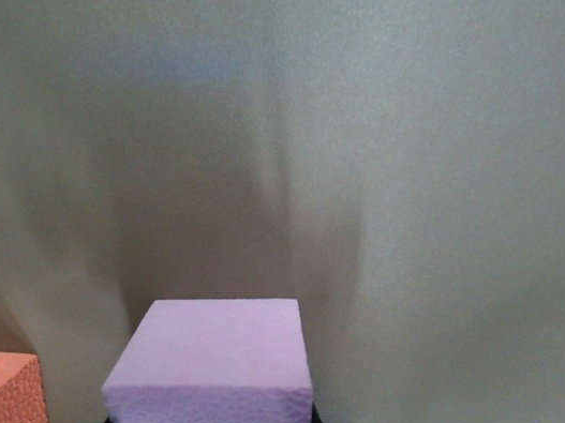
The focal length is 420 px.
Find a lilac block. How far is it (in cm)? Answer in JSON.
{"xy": [208, 388], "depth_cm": 11.4}
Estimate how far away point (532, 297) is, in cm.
16.1
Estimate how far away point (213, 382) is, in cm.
11.5
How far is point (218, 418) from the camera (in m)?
0.117
